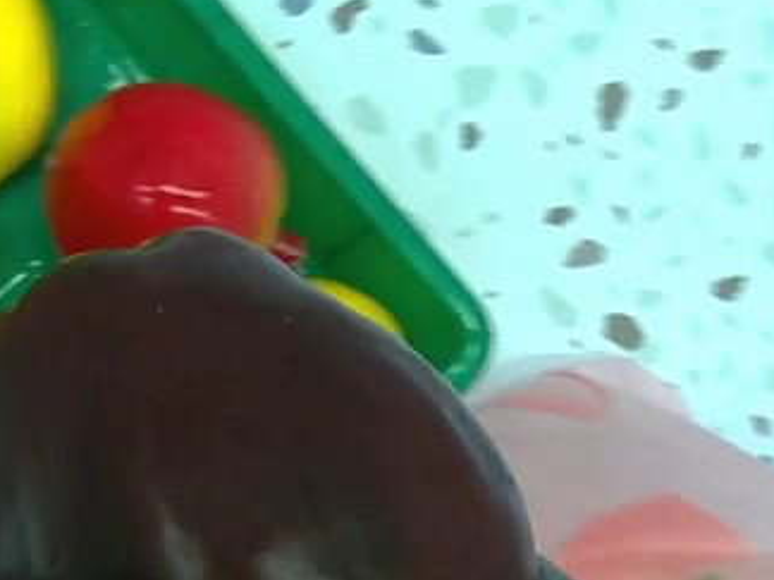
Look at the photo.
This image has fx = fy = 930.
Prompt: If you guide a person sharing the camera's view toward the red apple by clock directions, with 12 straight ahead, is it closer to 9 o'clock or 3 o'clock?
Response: 9 o'clock

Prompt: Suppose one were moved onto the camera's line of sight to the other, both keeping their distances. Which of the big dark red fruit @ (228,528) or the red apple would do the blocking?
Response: the big dark red fruit

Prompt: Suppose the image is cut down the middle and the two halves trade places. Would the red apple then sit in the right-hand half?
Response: yes

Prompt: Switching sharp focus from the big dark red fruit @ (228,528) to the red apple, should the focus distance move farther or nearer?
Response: farther

